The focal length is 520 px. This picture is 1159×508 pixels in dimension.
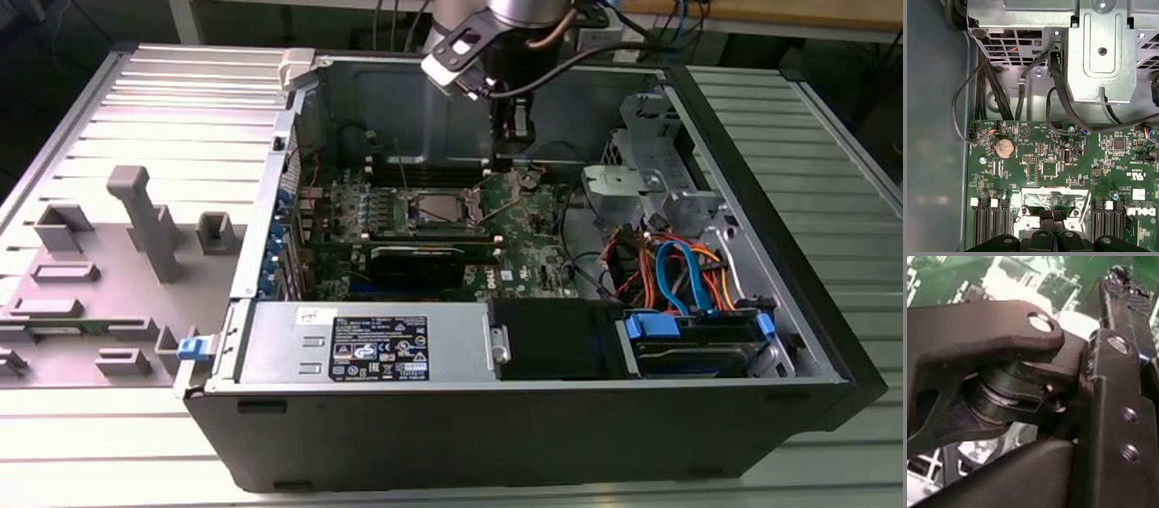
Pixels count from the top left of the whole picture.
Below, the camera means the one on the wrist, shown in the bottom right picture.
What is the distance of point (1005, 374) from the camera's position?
0.11 meters

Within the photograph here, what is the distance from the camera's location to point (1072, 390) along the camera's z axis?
4.64 inches

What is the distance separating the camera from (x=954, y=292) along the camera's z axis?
22.7cm

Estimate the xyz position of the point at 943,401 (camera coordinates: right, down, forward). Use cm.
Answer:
(-1.7, 0.4, 10.3)

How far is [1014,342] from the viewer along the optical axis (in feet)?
0.34

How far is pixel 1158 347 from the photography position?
0.24m

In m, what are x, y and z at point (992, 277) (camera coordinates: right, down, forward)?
(-0.017, -0.045, 0.222)

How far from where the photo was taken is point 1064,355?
12.1 cm

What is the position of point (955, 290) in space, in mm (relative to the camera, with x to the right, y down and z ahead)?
(-33, -40, 226)

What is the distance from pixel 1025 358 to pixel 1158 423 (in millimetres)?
32

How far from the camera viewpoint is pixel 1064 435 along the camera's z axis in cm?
10.9

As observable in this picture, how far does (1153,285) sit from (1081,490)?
6.31 inches

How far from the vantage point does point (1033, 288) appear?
0.22 meters

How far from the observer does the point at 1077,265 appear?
0.707ft
